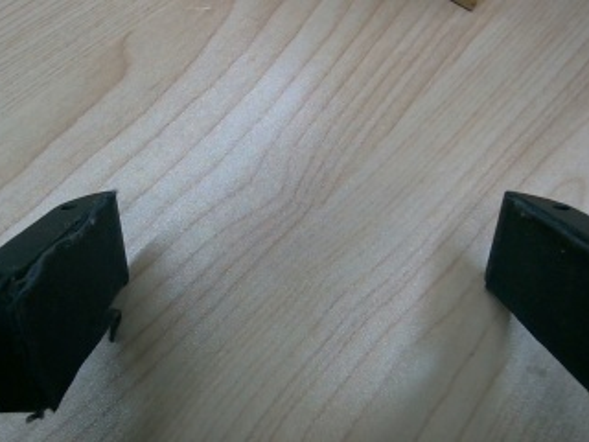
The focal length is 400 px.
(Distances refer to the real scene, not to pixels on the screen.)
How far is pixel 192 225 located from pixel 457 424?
76mm

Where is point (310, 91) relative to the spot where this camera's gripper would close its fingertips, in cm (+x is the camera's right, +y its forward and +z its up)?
(-0.1, 0.9, 4.1)

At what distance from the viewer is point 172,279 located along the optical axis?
0.315 ft

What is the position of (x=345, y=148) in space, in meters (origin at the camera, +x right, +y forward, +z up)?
(0.014, 0.113, 0.020)

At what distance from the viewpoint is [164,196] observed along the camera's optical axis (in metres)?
0.105

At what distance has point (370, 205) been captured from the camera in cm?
10.6

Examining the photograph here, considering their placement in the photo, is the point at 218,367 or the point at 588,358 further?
the point at 218,367

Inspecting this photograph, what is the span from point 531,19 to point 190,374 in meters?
0.152

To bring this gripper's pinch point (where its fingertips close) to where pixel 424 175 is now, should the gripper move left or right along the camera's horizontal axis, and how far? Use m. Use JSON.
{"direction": "right", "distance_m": 0.030}

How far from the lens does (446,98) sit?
0.122 metres

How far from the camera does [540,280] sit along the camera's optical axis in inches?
3.01

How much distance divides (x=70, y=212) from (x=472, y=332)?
0.300ft

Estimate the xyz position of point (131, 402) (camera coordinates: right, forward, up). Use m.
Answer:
(-0.035, 0.085, -0.039)

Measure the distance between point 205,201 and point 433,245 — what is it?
0.060 metres

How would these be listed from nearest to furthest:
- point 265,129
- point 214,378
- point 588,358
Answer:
1. point 588,358
2. point 214,378
3. point 265,129

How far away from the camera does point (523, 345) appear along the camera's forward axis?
94 millimetres

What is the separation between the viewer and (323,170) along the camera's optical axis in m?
0.110

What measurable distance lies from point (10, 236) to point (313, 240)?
7.7 centimetres

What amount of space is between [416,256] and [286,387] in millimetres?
45

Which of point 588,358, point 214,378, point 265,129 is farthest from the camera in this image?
point 265,129

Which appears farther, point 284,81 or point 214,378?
point 284,81

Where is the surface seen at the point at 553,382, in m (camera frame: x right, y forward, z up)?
(0.058, 0.091, -0.036)

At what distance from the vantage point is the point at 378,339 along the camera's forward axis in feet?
0.304

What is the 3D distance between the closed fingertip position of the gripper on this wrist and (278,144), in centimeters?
2.5

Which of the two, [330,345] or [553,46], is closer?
[330,345]

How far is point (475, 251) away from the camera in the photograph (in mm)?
102

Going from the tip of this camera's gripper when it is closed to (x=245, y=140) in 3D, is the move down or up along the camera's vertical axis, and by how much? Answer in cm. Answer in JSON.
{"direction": "up", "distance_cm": 2.5}
